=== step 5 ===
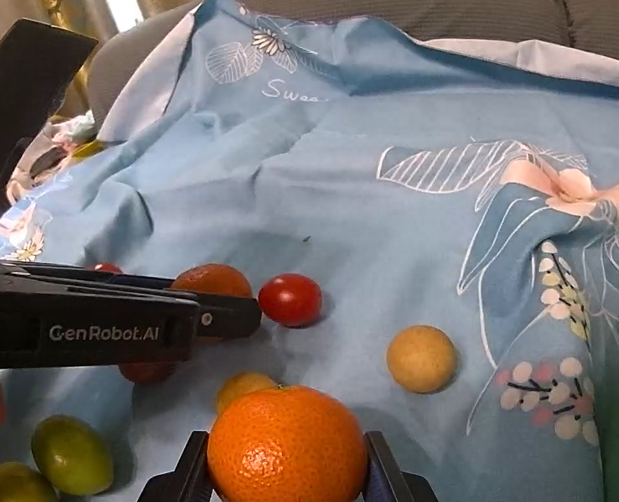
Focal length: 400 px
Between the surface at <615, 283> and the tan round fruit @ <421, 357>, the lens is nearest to the tan round fruit @ <421, 357>.
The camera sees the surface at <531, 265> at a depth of 14.8 cm.
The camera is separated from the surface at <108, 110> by 60.9 cm.
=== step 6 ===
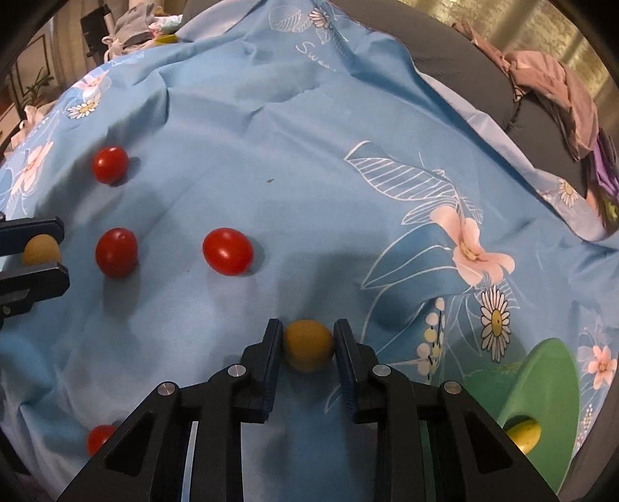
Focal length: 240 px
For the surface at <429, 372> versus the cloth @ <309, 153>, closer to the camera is the surface at <429, 372>.
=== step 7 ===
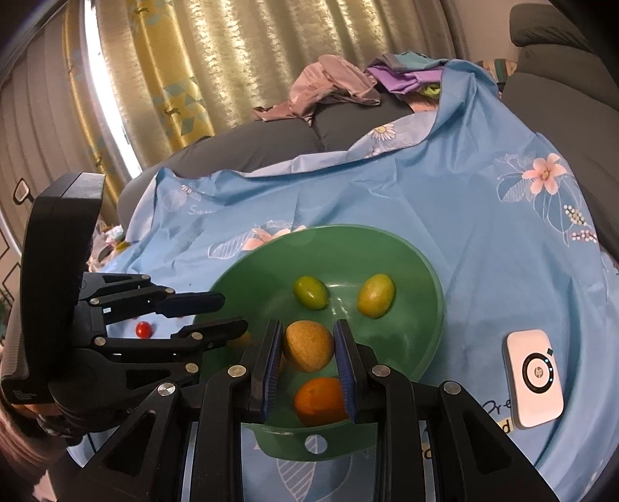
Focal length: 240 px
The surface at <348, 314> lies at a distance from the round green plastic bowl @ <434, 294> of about 11.2 cm.
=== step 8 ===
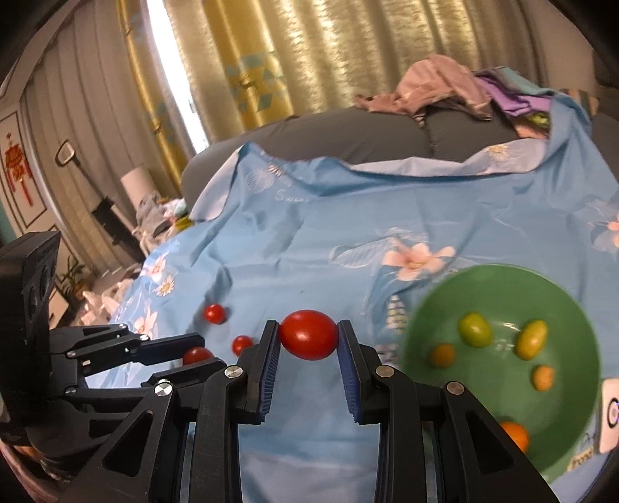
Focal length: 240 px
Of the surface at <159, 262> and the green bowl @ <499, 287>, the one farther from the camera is the surface at <159, 262>.
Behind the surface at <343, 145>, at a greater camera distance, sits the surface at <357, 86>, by 23.5 cm.
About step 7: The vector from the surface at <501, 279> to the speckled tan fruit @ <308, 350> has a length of 26.4 cm.
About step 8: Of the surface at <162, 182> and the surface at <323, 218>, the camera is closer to the surface at <323, 218>.
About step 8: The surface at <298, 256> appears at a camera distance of 36.9 cm.
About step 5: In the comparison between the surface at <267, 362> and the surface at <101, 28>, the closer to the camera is the surface at <267, 362>.
